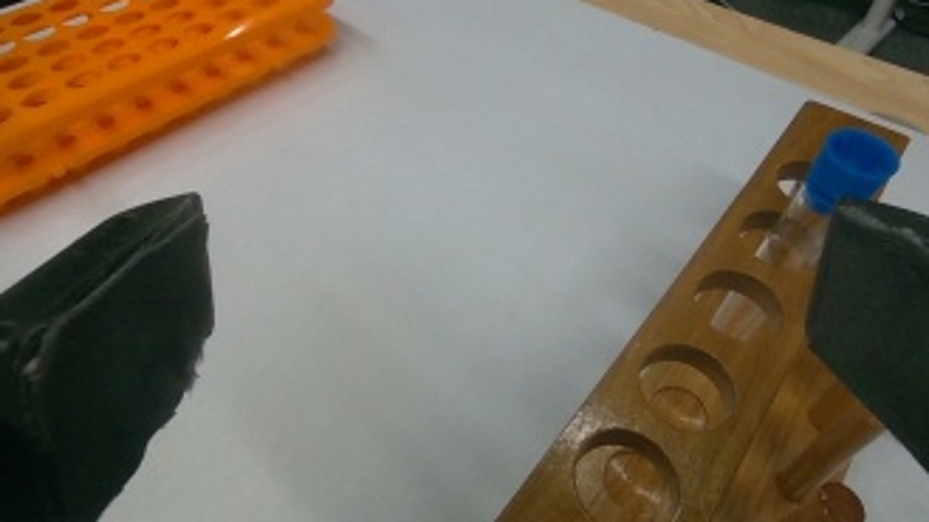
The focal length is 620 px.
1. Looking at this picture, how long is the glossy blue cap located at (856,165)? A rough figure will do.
2 cm
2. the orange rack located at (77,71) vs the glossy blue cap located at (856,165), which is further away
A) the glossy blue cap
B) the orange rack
B) the orange rack
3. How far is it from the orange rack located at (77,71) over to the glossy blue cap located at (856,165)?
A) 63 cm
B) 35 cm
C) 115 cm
B) 35 cm
